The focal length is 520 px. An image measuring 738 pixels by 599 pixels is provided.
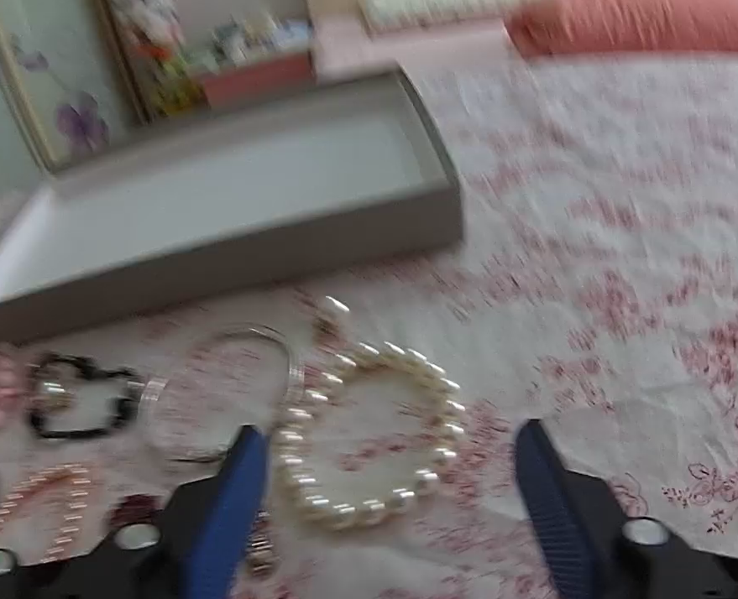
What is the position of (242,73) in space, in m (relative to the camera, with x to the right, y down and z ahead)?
(-0.494, -0.867, 1.821)

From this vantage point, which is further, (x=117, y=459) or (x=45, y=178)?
(x=45, y=178)

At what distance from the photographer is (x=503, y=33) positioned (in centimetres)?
147.4

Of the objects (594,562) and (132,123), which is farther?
(132,123)

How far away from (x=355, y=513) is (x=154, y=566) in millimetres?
94

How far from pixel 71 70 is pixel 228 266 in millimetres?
1933

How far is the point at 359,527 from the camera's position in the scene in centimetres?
15.1

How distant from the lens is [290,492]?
0.164 m

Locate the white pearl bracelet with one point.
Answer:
(373, 429)

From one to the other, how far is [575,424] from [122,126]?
2.296 metres

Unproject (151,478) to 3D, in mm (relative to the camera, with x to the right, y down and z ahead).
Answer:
(-83, 68, 177)

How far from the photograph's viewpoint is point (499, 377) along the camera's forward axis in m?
0.183

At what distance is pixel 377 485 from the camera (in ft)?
0.526

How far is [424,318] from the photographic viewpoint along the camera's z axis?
21.3 cm

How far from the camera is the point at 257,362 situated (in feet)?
0.696

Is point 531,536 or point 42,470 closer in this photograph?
point 531,536

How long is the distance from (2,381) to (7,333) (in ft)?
0.096

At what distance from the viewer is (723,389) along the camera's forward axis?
154 millimetres
